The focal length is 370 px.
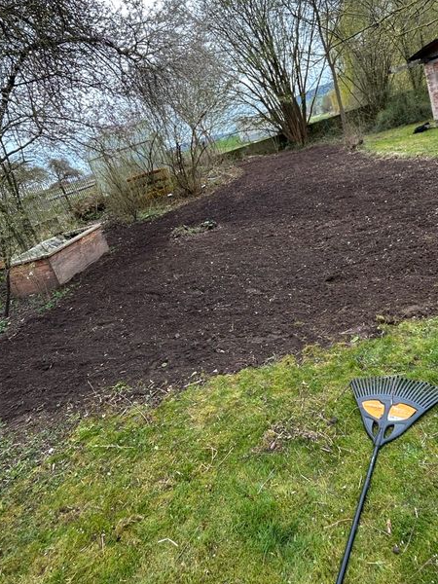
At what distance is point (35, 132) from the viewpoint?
7.17 meters

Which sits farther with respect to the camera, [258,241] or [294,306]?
[258,241]

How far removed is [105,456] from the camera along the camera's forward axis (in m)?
2.72

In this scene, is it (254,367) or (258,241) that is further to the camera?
(258,241)

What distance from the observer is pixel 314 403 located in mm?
2467

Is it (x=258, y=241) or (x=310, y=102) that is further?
(x=310, y=102)

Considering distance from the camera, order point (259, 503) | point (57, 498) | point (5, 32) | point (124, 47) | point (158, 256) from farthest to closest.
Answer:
1. point (158, 256)
2. point (124, 47)
3. point (5, 32)
4. point (57, 498)
5. point (259, 503)

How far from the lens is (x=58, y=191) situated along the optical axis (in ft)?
38.6

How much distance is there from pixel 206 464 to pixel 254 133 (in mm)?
18703

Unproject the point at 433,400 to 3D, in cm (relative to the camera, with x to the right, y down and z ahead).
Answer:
(125, 61, 213)

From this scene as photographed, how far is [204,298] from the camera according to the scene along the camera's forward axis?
447cm

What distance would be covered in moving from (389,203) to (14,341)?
18.2 ft

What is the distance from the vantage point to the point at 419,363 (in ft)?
7.99

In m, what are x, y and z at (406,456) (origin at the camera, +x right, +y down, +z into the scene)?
(0.97, 0.82, 1.96)

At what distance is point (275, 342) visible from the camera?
3.24 meters

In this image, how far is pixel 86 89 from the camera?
5349 millimetres

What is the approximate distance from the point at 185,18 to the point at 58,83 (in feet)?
18.3

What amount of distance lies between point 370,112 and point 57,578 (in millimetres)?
17925

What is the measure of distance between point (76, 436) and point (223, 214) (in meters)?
5.95

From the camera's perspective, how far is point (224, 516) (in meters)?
2.06

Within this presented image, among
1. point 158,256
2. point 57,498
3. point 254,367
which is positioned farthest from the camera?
point 158,256

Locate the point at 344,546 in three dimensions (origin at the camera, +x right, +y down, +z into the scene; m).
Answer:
(0.55, 1.06, 1.74)

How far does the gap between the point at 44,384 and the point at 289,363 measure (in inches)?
91.6
